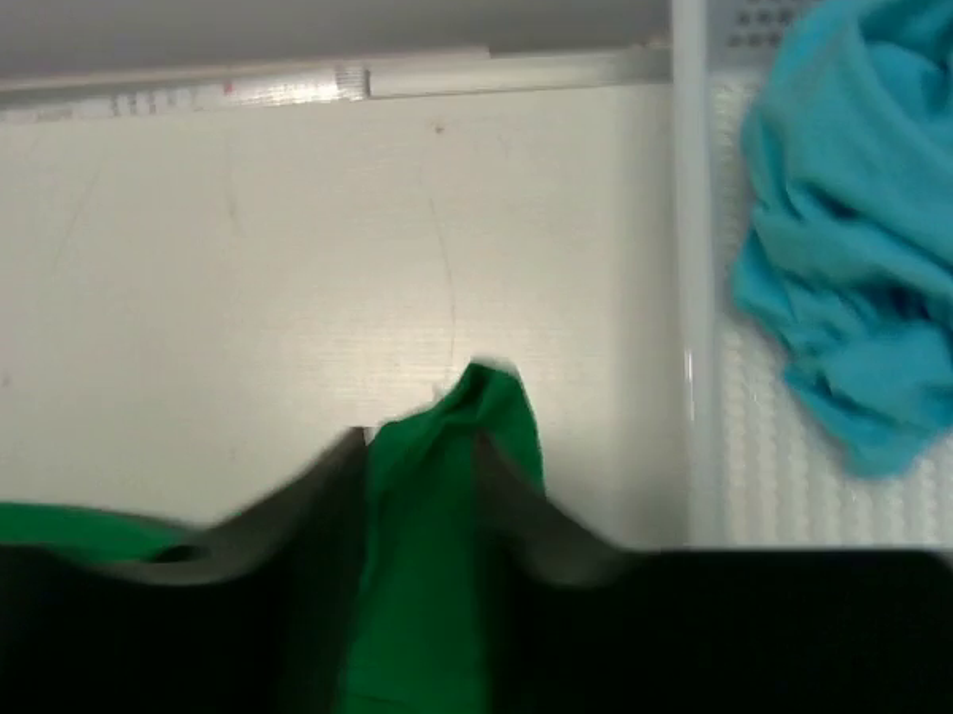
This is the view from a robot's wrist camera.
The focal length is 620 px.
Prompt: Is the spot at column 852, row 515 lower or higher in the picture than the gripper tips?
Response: lower

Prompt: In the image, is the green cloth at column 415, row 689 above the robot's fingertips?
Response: no

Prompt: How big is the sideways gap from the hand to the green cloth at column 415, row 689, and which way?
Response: left by 7 millimetres

